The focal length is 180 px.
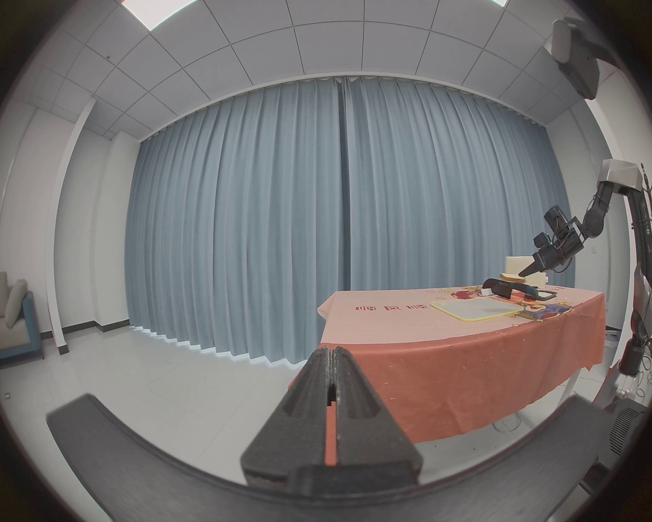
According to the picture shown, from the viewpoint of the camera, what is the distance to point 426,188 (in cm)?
126.0

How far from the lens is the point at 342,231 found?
4.343 ft

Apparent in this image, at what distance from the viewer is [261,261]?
139.0 centimetres

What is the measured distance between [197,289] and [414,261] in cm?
190.7

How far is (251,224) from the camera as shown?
4.633 ft

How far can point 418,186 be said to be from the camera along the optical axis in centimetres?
126.8

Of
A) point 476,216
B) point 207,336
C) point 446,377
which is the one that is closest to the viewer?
point 446,377

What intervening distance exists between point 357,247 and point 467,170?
124.6 cm

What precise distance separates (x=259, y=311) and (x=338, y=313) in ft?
3.603

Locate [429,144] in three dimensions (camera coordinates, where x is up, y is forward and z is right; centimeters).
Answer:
(103.8, 125.9, 93.4)

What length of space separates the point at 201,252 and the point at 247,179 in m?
0.785

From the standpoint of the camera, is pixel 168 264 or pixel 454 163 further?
pixel 168 264

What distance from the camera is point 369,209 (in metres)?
1.316

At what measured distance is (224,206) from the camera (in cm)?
143.1

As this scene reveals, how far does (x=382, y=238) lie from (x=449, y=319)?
96.3cm

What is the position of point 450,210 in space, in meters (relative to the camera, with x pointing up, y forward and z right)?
(0.408, 1.231, 1.020)

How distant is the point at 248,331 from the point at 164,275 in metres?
1.150

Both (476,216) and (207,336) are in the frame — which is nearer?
(476,216)

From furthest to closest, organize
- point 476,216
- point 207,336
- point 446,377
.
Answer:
point 207,336
point 476,216
point 446,377

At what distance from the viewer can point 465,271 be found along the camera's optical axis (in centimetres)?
121.1

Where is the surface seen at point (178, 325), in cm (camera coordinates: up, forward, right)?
(-68.0, 144.6, -152.6)

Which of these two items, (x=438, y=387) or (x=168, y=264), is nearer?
(x=438, y=387)

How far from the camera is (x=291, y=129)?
54.66 inches
